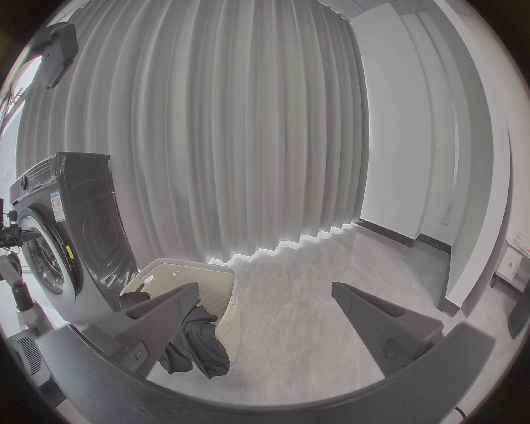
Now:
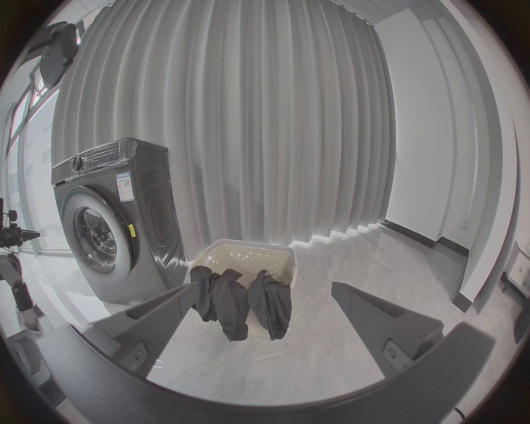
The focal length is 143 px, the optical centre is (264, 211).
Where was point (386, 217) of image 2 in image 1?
[360, 216]
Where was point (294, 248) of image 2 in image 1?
[257, 258]
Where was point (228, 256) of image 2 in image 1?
[171, 276]
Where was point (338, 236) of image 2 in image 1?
[308, 240]
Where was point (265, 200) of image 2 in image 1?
[219, 207]
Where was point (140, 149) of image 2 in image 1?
[74, 162]
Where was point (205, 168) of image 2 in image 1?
[149, 175]
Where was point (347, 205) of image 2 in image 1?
[317, 207]
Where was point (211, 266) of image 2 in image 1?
[149, 289]
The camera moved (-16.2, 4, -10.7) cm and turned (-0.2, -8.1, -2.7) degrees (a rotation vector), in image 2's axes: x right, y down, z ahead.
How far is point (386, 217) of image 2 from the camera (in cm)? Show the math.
Same point in image 1: (360, 216)
Lens distortion: too large to triangulate
Depth by eye ≈ 155.0 cm
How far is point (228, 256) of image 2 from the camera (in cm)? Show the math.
Same point in image 1: (171, 276)
Lens distortion: too large to triangulate
Depth by eye ≈ 69.1 cm
